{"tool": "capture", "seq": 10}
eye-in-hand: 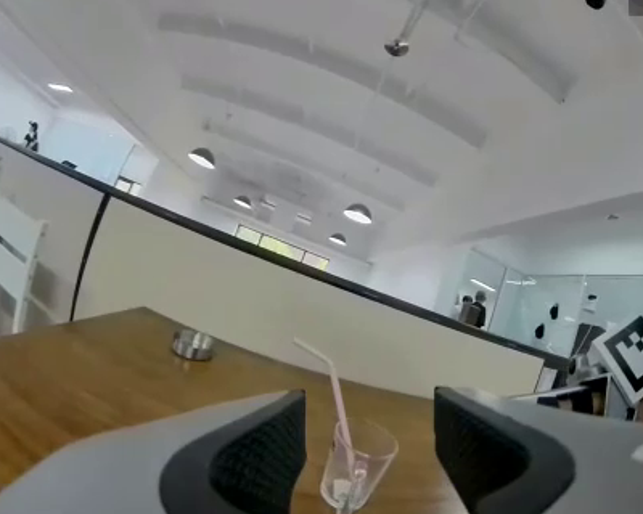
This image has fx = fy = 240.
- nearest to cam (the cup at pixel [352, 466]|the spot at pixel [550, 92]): the cup at pixel [352, 466]
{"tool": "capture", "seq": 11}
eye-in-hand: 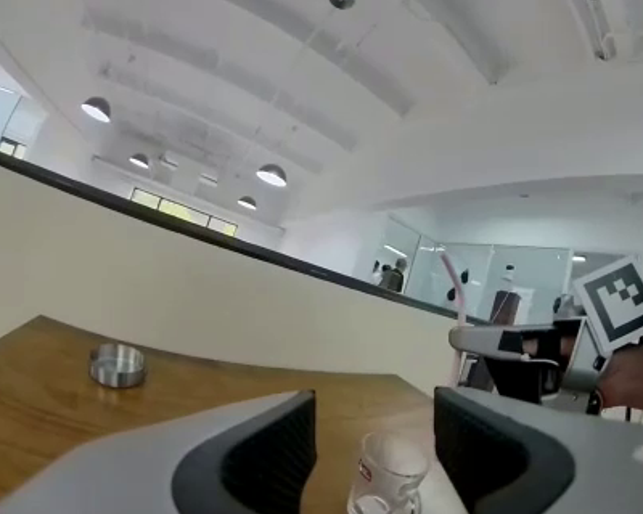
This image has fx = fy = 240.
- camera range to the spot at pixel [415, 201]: 285 cm
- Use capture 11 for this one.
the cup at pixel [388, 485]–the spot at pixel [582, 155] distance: 214 cm
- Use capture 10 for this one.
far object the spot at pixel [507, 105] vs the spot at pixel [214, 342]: the spot at pixel [507, 105]
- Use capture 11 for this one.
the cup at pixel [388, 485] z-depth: 17 cm
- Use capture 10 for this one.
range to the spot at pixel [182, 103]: 426 cm
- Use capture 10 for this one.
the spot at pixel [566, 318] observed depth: 241 cm
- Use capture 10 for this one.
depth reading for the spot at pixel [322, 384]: 60 cm
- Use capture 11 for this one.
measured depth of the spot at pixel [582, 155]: 101 cm
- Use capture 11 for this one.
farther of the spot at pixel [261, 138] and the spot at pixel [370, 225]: the spot at pixel [261, 138]
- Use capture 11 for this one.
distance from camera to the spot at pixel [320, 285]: 67 cm
